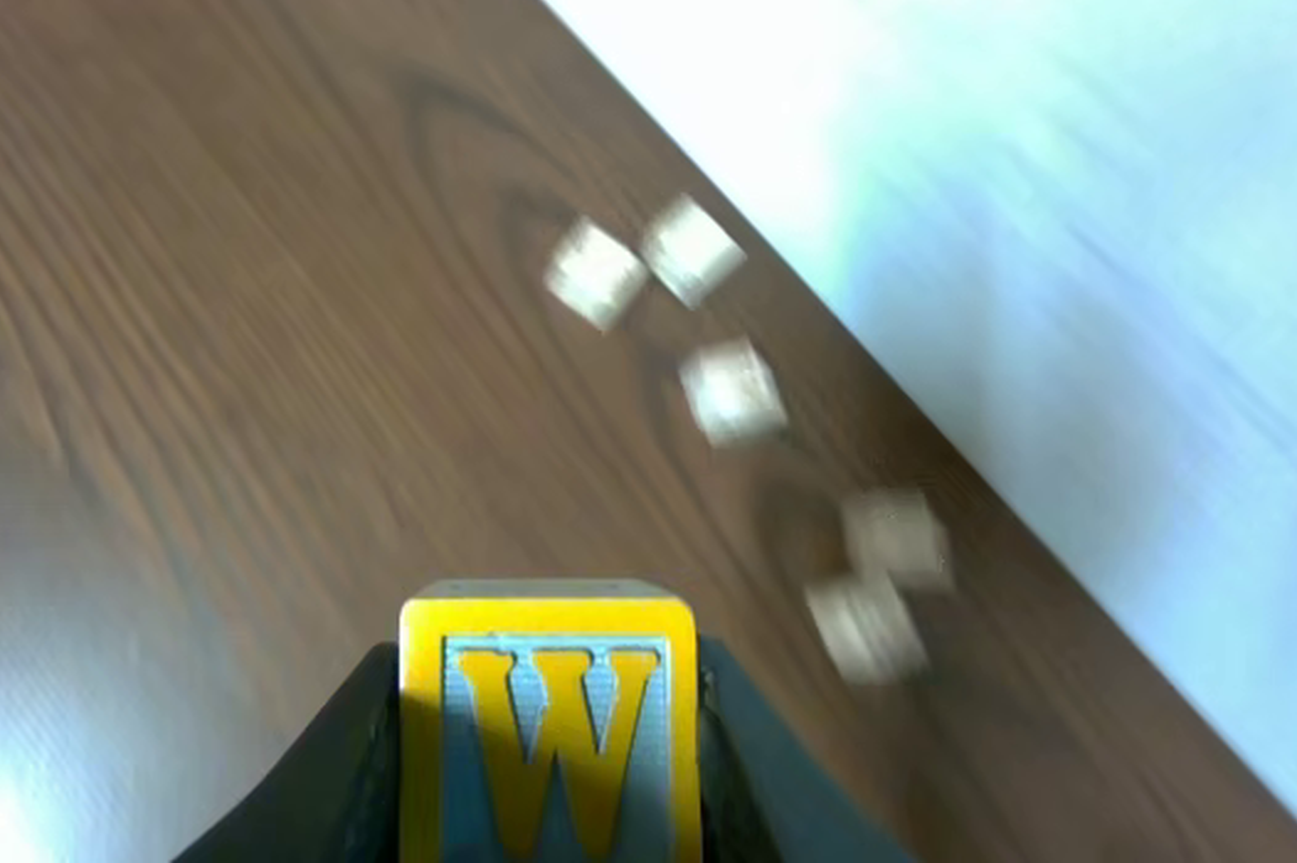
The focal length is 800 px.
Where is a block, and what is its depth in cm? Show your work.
Position in the image: (546, 662)
Edge pixels: (400, 721), (696, 721)
Apparent size = 696 - 400 = 296 px
Actual size ≈ 3.1 cm
Distance = focal length * actual size / apparent size = 800 * 3.1 / 296 = 8.4 cm
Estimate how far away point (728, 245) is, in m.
0.407
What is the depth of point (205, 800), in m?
0.331
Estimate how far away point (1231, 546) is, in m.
0.332
